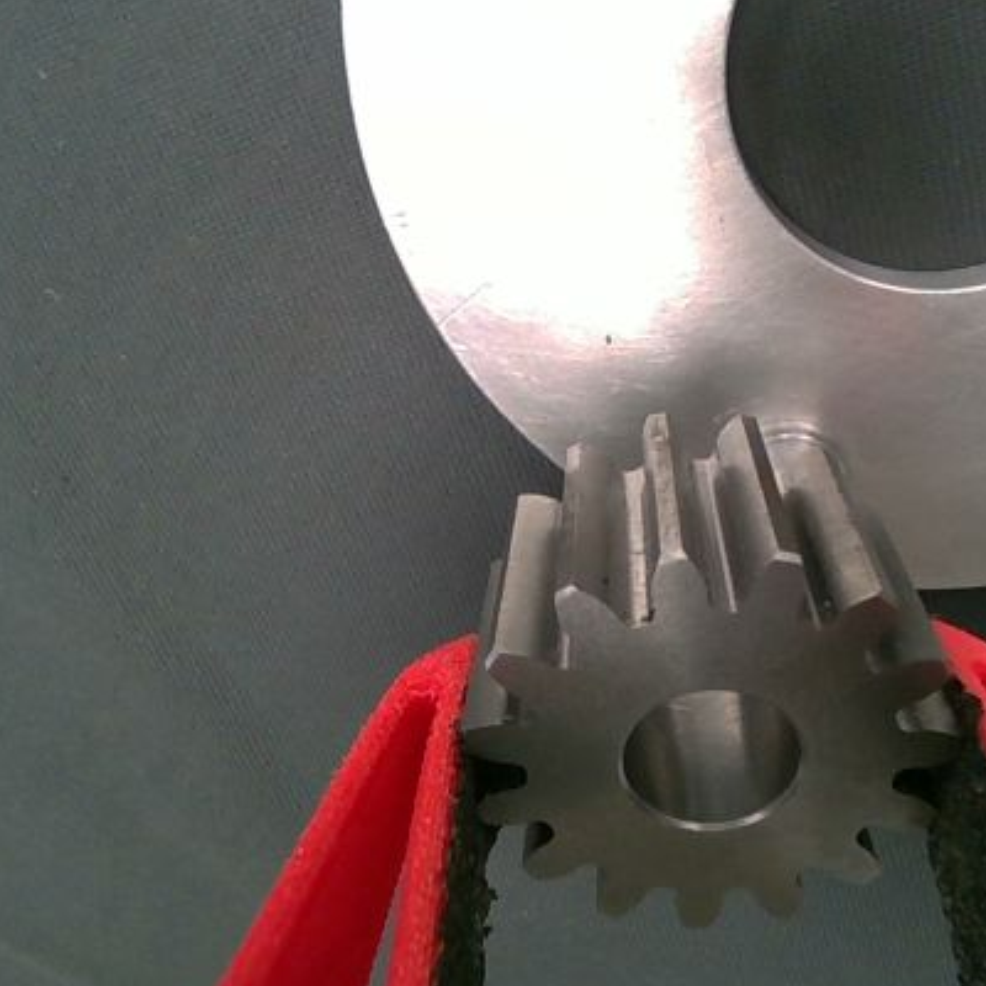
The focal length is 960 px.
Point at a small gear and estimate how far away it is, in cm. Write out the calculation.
Pixel: (708, 679)
Edge pixels: (483, 628), (951, 717)
Apparent size = sqrt((951 - 483)^2 + (717 - 628)^2) = 476 px
Actual size ≈ 4.0 cm
Distance = focal length * actual size / apparent size = 960 * 4.0 / 476 = 8.1 cm
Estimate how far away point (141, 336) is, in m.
0.132
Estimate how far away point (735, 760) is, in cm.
8.6
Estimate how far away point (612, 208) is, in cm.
11.1
